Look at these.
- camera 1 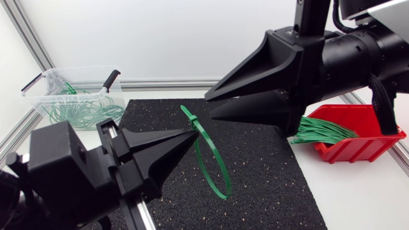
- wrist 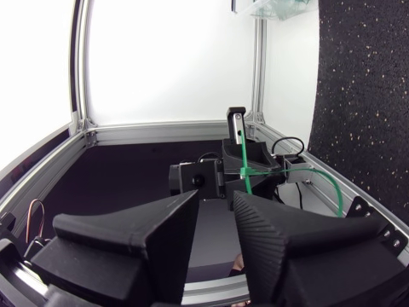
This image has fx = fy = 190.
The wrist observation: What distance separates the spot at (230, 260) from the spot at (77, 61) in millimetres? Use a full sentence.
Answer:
Going straight from the spot at (230, 260) to the spot at (77, 61) covers 1493 mm.
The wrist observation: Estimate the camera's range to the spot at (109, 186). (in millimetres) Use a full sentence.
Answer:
The z-distance from the camera to the spot at (109, 186) is 1777 mm.
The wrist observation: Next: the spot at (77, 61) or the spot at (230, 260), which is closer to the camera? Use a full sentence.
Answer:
Comparing the spot at (77, 61) and the spot at (230, 260), the smaller distance from the camera belongs to the spot at (77, 61).
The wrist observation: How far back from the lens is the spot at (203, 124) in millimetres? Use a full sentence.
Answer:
The spot at (203, 124) has a depth from the camera of 783 mm.
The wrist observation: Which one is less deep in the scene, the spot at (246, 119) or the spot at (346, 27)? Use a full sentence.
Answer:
Between the spot at (246, 119) and the spot at (346, 27), the one that comes first in depth is the spot at (346, 27).
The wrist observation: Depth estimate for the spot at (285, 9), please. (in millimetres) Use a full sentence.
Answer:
The camera is separated from the spot at (285, 9) by 405 mm.
